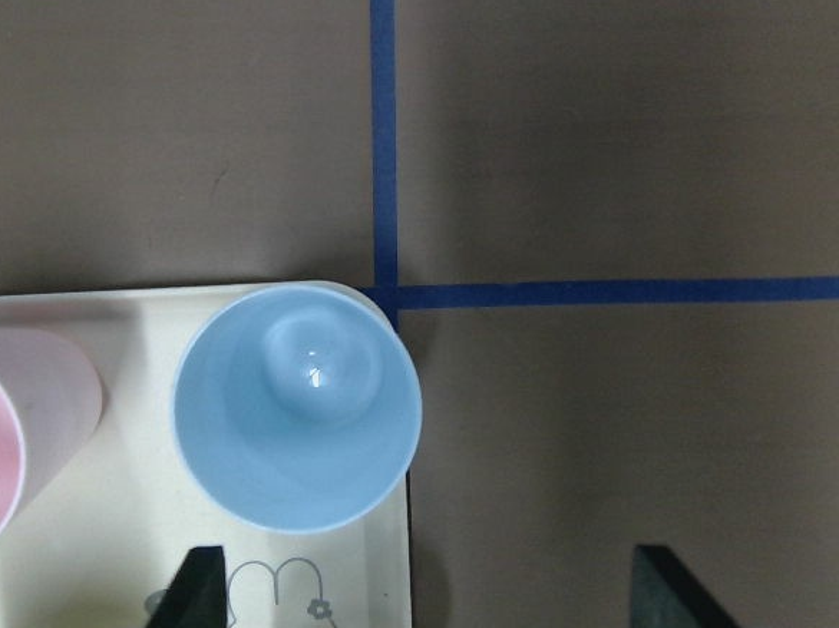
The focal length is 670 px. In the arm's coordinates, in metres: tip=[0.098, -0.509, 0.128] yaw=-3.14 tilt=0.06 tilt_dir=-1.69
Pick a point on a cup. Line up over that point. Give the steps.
Cup: at (299, 396)
Where the gripper would land: (412, 435)
Offset right in the picture ≈ -0.048 m
Offset up in the picture ≈ 0.019 m
Picture right, in the arm's axes = (cos(yaw), sin(yaw)) = (cos(-3.14), sin(-3.14)) = (-1.000, -0.002)
Picture up, in the arm's axes = (-sin(yaw), cos(yaw)) = (0.002, -1.000)
Move = offset right × picture right + offset up × picture up = -0.048 × (-1.000, -0.002) + 0.019 × (0.002, -1.000) = (0.048, -0.019) m
Target = tip + move = (0.098, -0.509) + (0.048, -0.019) = (0.146, -0.528) m
Length of the move = √(0.048² + (-0.019)²) = 0.052 m
Lined up already (within 0.02 m)? 0.052 ≥ 0.02, so no
